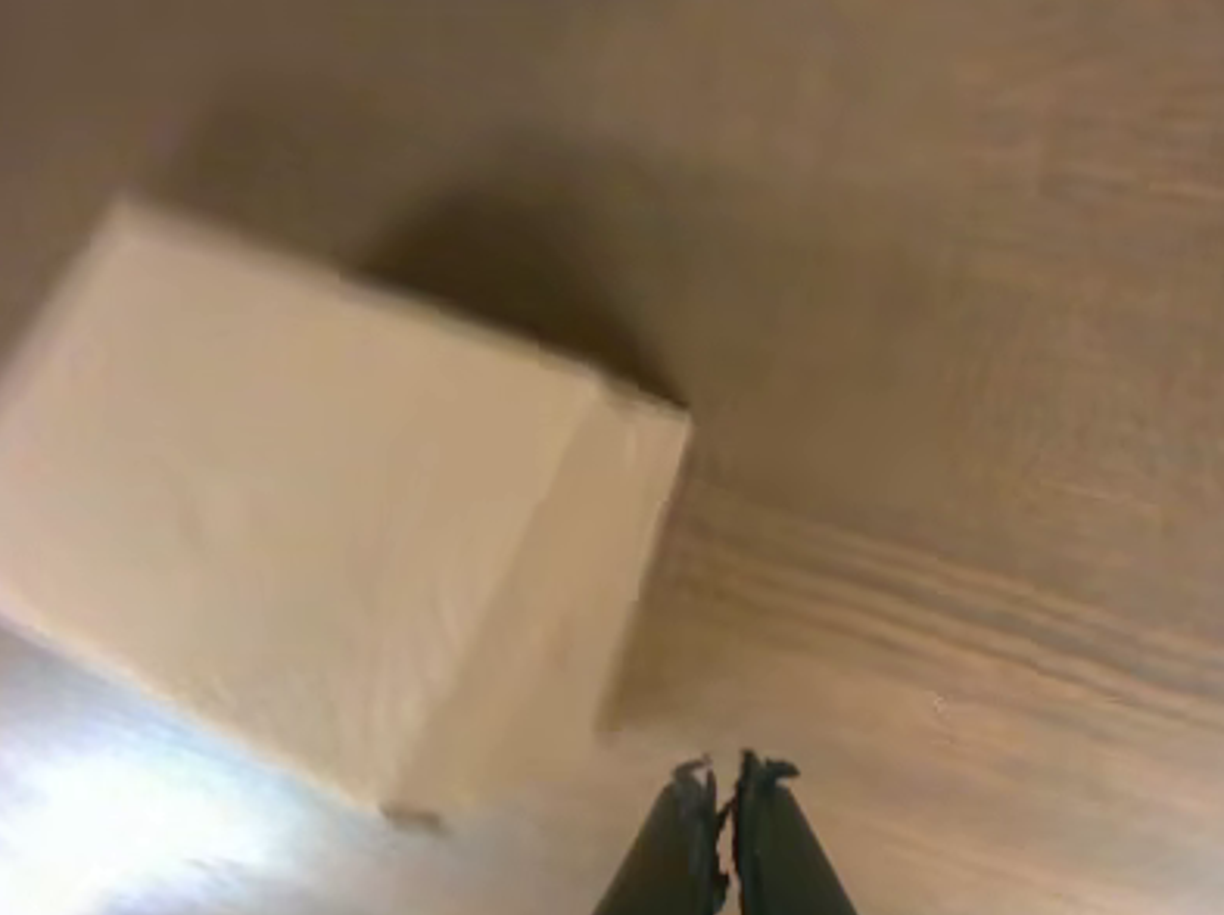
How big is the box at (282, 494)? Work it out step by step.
Real size ≈ 23.0 cm
Edges: (11, 364), (615, 654)
Size in the image = √((615 − 11)² + (654 − 364)²) = 670 px
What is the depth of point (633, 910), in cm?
6.8
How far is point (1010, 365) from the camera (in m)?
0.366
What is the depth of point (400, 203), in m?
0.443
